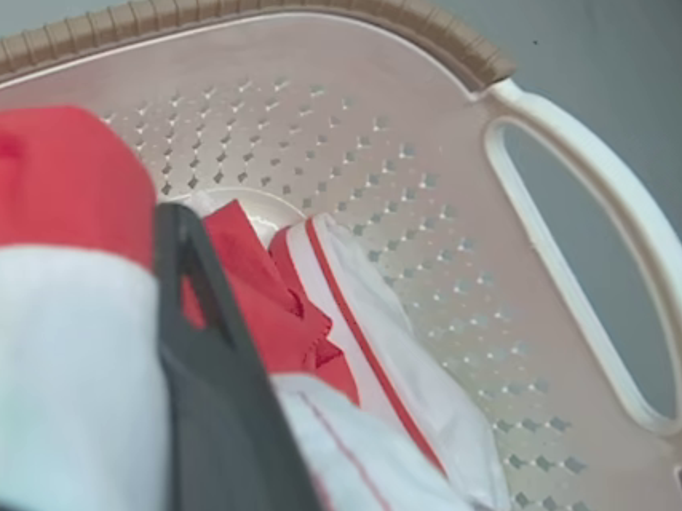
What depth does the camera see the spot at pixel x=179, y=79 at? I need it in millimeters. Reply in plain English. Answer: Relative to the camera, the spot at pixel x=179, y=79 sits at a depth of 245mm.
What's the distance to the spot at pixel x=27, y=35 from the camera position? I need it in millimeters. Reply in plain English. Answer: The spot at pixel x=27, y=35 has a depth from the camera of 204mm.
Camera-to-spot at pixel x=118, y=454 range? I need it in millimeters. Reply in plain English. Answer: The camera depth at the spot at pixel x=118, y=454 is 65mm.
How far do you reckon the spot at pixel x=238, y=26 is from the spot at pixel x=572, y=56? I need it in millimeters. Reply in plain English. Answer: The spot at pixel x=238, y=26 and the spot at pixel x=572, y=56 are 258mm apart.
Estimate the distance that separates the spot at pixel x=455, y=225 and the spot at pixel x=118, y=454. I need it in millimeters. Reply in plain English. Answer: The estimated distance from the spot at pixel x=118, y=454 to the spot at pixel x=455, y=225 is 219mm.
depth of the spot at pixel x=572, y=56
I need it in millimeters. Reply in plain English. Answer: The camera depth at the spot at pixel x=572, y=56 is 437mm.
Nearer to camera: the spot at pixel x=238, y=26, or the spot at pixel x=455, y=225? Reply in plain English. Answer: For the spot at pixel x=238, y=26 versus the spot at pixel x=455, y=225, closer to the camera is the spot at pixel x=238, y=26.
